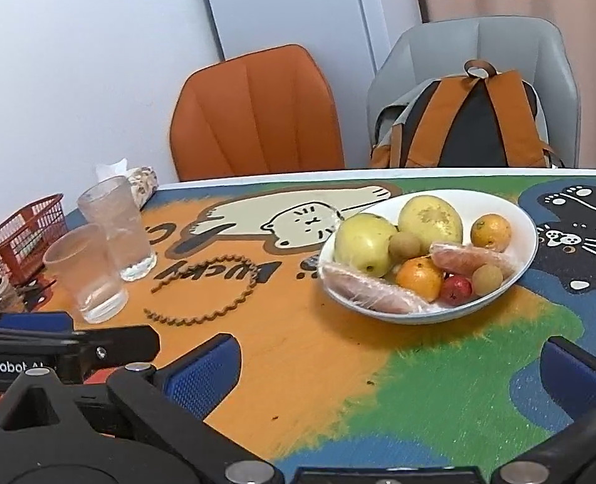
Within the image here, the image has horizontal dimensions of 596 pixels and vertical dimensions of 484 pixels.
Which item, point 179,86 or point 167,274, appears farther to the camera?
point 179,86

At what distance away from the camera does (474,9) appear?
4.538 ft

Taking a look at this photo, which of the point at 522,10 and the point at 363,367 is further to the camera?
the point at 522,10

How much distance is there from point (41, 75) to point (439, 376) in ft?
3.38

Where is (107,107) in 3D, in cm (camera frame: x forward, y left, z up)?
(108.6, 49.6, 32.9)

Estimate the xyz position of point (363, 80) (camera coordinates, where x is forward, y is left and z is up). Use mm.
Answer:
(1229, -170, 446)

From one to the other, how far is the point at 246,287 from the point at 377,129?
59.2cm

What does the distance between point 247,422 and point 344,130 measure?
108.2 cm

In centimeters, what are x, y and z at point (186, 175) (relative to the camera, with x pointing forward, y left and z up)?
(130.0, 32.2, 18.4)

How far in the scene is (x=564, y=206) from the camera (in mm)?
465

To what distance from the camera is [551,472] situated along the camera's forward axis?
0.173 ft

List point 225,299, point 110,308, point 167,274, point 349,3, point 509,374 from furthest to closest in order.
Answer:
point 349,3, point 167,274, point 110,308, point 225,299, point 509,374

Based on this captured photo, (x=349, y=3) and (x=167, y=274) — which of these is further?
(x=349, y=3)

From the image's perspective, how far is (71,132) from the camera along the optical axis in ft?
3.29

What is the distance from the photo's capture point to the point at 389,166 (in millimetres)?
908

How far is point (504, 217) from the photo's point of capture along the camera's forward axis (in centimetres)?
42.7

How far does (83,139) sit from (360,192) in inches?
29.60

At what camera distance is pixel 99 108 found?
3.498 ft

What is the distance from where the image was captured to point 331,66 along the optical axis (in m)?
1.25

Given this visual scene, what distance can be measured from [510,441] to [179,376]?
0.25m

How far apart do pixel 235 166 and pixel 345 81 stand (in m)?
0.40

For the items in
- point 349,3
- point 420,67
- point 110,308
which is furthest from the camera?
point 349,3

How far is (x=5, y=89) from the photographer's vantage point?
83.7 centimetres
